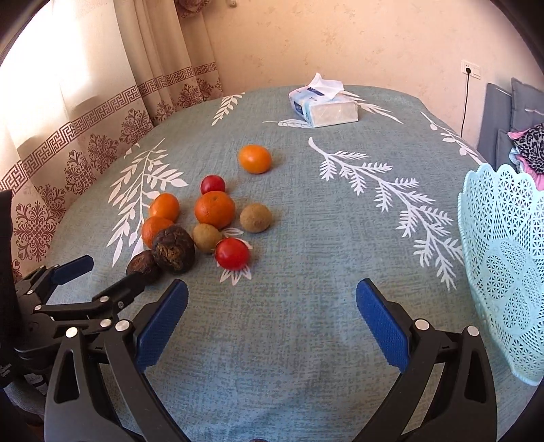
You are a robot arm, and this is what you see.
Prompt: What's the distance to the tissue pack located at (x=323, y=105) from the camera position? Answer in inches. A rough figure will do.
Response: 12 inches

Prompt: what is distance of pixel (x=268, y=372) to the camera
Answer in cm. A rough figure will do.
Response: 11 centimeters

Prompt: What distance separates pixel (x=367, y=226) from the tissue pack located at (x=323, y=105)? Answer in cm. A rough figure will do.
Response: 23 centimeters

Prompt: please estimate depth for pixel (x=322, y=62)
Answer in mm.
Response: 826 millimeters

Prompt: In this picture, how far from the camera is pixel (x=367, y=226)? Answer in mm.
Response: 175 millimeters

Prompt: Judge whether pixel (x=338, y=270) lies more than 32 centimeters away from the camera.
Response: no

